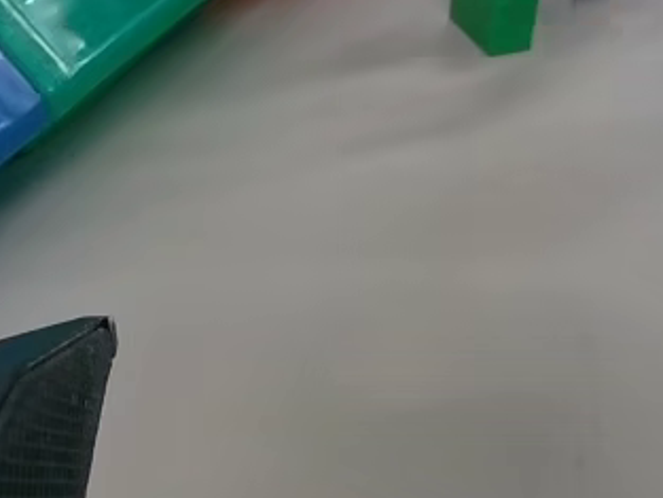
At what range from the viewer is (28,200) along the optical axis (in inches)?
8.90

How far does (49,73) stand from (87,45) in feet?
0.060

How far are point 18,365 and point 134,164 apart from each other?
0.164 m

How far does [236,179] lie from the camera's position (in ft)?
0.755

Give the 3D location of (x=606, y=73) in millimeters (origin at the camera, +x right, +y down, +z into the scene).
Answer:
(87, -56, 268)

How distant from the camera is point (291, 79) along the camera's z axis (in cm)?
27.2

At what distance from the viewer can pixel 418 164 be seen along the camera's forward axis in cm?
23.3

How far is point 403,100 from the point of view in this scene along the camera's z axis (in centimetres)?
26.0

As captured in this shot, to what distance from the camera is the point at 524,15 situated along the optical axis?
27.2 cm

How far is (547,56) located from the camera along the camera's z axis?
0.278 m

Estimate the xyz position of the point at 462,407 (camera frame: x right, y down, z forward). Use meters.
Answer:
(0.026, 0.032, 0.164)

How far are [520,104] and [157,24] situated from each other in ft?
0.358

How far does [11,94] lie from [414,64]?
0.132 metres

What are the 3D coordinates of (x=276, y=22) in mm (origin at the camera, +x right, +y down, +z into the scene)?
(-20, -80, 302)

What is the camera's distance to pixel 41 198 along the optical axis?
0.744 ft

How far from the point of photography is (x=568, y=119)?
0.816ft
